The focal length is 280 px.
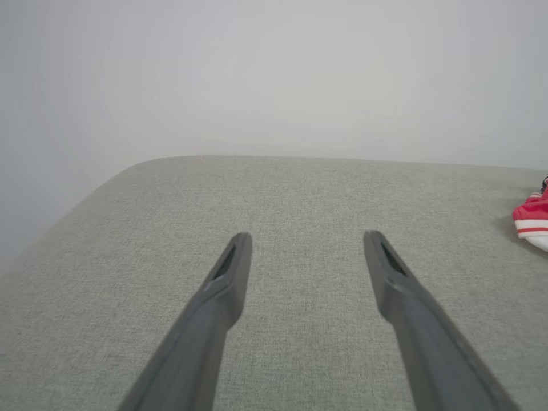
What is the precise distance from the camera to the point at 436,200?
0.325m

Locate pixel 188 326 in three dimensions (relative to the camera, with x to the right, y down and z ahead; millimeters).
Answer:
(-20, 28, 69)

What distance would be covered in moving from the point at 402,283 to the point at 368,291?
0.164 m

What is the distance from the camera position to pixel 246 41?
502 millimetres

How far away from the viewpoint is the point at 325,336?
204 millimetres

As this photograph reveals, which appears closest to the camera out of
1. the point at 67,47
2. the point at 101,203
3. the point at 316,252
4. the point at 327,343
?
the point at 327,343

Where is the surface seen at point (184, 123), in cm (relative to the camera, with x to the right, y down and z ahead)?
(-18.4, -17.0, 60.2)

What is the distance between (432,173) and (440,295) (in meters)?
0.235

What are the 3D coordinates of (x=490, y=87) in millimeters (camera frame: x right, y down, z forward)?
(423, -232, 493)

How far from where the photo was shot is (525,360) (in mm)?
174

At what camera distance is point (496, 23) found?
1.427ft

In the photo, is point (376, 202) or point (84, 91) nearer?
point (376, 202)

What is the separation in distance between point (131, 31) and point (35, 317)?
482 millimetres

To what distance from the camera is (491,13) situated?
0.429 m

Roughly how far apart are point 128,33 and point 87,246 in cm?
40.6

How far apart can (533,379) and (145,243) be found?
0.344 meters

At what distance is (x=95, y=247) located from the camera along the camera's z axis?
313 millimetres

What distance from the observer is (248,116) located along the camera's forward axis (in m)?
0.580

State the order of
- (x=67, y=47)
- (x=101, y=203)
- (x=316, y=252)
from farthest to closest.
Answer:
(x=67, y=47) → (x=101, y=203) → (x=316, y=252)

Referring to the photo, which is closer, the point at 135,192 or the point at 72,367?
the point at 72,367

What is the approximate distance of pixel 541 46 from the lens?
444mm

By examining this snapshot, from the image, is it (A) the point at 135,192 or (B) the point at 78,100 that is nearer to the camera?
(A) the point at 135,192

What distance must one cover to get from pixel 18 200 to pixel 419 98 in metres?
0.962
